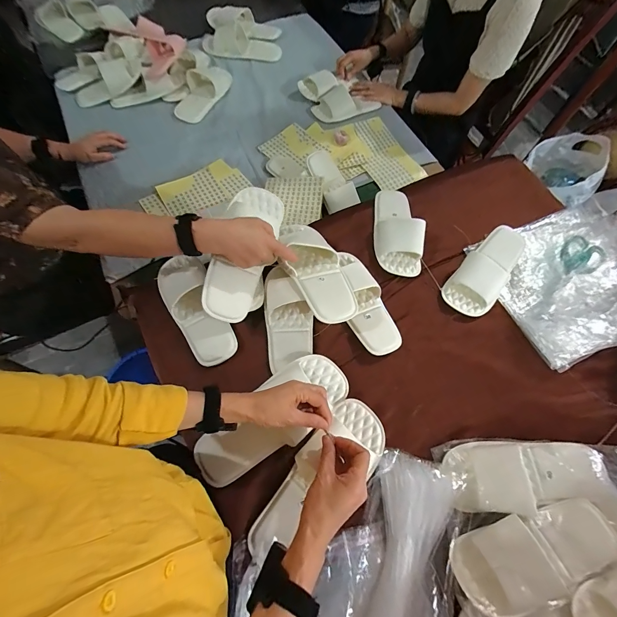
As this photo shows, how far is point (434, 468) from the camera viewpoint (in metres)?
0.501

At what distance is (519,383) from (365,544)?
0.396 m

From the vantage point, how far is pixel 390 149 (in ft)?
3.149

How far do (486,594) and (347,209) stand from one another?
716 mm

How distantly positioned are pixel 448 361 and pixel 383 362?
12.6cm

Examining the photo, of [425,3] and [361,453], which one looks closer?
[361,453]

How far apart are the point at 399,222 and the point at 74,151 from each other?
2.775 ft

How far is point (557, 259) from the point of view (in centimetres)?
68.6

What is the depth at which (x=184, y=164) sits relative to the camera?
3.204ft

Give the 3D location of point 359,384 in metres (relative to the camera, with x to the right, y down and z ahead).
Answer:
(0.093, 0.139, 0.570)

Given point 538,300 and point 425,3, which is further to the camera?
point 425,3

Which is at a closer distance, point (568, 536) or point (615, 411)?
point (568, 536)

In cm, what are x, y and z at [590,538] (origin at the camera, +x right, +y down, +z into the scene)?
(39.3, 32.0, 43.4)

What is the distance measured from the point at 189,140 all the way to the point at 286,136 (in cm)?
29.1

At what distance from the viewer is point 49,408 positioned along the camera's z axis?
29.8cm

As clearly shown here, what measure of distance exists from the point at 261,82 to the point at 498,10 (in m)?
0.676

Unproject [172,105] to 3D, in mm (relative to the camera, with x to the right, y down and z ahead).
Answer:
(-417, -620, 954)

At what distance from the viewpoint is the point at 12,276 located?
69.8 centimetres

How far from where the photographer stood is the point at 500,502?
18.47 inches

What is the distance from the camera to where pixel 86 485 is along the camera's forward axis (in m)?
0.261

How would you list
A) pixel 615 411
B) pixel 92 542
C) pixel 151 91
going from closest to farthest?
pixel 92 542 < pixel 615 411 < pixel 151 91

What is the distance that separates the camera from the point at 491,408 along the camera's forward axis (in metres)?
0.564

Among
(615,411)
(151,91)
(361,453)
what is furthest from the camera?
(151,91)
